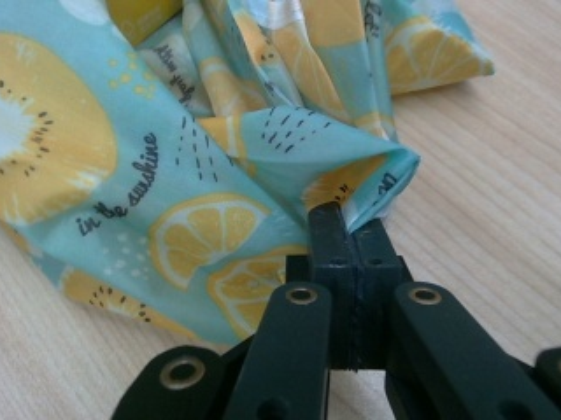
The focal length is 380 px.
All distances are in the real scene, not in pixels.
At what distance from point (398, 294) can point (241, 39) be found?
10.0 cm

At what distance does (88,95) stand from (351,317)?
0.323ft

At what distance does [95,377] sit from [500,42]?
19.9 cm

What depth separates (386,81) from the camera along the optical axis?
12.8cm

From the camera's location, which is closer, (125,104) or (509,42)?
(125,104)

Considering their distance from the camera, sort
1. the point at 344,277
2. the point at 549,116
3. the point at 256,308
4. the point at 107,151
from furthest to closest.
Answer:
the point at 549,116 → the point at 107,151 → the point at 256,308 → the point at 344,277

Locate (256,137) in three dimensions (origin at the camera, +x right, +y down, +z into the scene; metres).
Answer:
(-0.006, -0.019, 0.102)

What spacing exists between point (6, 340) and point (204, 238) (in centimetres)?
6.8

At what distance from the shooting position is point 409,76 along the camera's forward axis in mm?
138

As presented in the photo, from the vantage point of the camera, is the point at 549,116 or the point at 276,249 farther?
the point at 549,116

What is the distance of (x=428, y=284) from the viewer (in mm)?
71

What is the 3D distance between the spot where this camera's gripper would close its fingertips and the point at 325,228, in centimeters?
2.3

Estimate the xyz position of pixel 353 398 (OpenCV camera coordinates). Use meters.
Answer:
(0.021, 0.054, 0.108)

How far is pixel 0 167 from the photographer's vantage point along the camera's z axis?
0.109 meters

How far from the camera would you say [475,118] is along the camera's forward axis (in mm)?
144

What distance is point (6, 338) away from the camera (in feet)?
0.383

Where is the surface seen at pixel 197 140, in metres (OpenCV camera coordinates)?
(-0.025, -0.021, 0.117)

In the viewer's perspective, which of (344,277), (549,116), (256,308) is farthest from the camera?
(549,116)

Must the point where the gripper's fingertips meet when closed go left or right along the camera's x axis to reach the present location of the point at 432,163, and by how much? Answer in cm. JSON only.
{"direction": "right", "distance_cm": 3.9}

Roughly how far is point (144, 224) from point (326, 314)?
5.6 cm

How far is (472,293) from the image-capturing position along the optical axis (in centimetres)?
11.8

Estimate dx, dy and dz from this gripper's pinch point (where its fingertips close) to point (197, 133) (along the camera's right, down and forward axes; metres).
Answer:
(-0.040, -0.029, 0.001)

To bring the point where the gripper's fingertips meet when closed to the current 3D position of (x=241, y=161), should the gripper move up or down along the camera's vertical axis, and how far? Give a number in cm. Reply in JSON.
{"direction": "up", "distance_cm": 2.0}

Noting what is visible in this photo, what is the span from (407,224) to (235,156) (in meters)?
0.063

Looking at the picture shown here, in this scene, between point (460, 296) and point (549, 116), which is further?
point (549, 116)

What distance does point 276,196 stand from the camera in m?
0.106

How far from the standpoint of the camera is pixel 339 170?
0.096 meters
